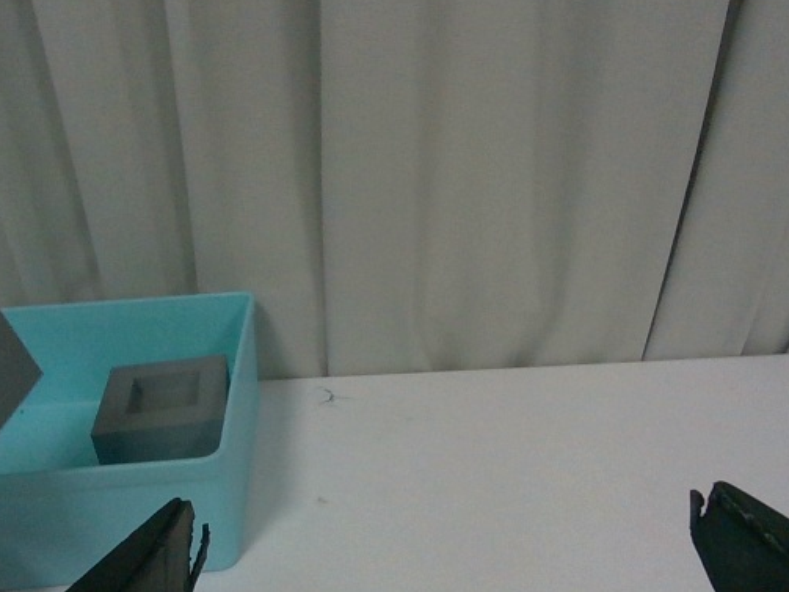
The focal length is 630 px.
<question>To find the square-recess cube at pixel (162, 410) in a copy of this photo rotated 180 degrees, should you look on the left or right?
A. right
B. left</question>
<answer>A. right</answer>
<question>Seen from the camera, would moving leftward make the gripper's sideways miss of the square-recess cube at pixel (162, 410) worse?
A. yes
B. no</question>
<answer>B. no</answer>
